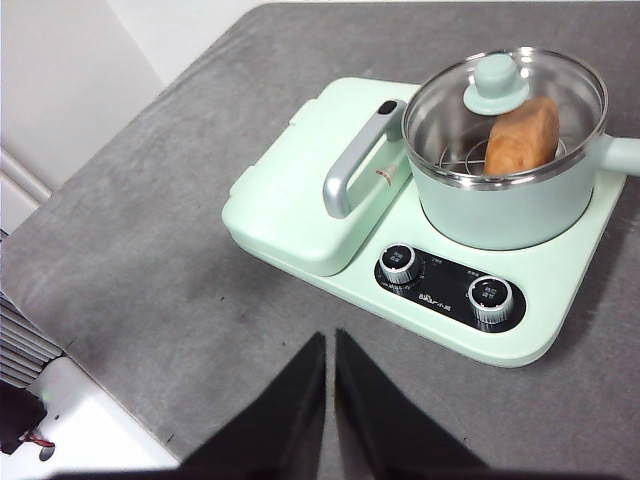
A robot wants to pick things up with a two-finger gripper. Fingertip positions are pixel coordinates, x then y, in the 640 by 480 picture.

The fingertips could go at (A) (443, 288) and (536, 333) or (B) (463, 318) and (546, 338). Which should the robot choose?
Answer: A

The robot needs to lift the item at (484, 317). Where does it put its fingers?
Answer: [[456, 305], [527, 301]]

